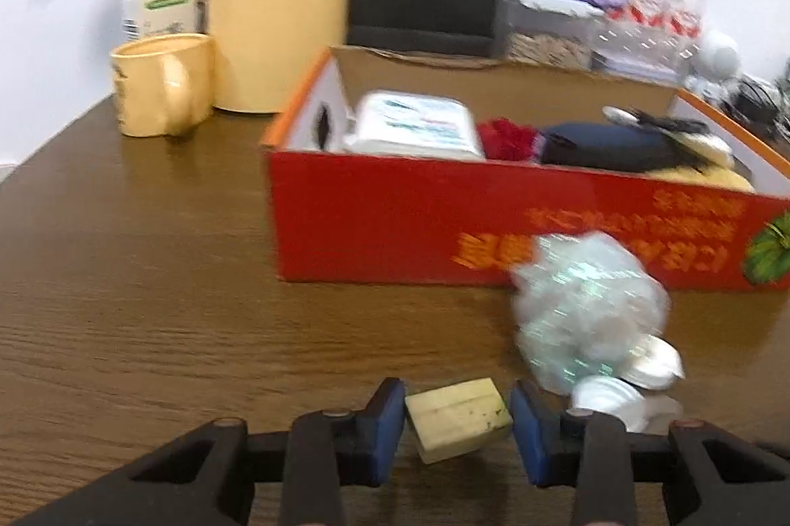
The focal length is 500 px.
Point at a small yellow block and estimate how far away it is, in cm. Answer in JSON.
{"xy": [456, 417], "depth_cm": 14.4}
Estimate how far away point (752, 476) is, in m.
0.08
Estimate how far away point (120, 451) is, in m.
0.14
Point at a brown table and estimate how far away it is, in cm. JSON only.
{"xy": [102, 303], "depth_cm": 20.5}
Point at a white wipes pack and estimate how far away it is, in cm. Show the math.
Pixel: (412, 125)
Edges: (353, 121), (476, 128)
Size in pixels = sqrt((476 - 353)^2 + (128 - 121)^2) = 123 px
Real size: about 6.1 cm
Depth = focal length * real size / size in pixels = 500 * 6.1 / 123 = 24.8 cm
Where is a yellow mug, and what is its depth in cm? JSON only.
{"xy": [161, 92], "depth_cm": 34.7}
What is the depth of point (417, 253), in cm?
23.3
